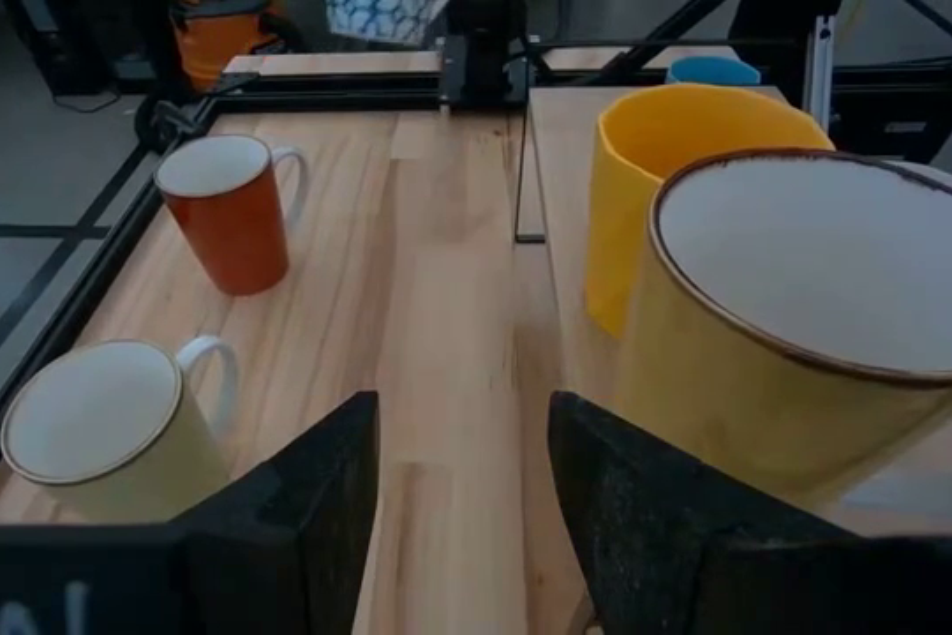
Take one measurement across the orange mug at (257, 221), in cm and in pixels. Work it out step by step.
Physical size: about 13.4 cm
Edge pixels: (212, 136), (285, 273)
Size in pixels = sqrt((285 - 212)^2 + (273 - 136)^2) = 155 px
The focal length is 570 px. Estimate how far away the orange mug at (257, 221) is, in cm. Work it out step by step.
Depth = focal length * physical size / size in pixels = 570 * 13.4 / 155 = 49.3 cm
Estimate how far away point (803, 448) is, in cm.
14.4
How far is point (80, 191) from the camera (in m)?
2.226
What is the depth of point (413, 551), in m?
0.366
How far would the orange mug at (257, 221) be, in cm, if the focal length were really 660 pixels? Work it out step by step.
Depth = focal length * physical size / size in pixels = 660 * 13.4 / 155 = 57.1 cm
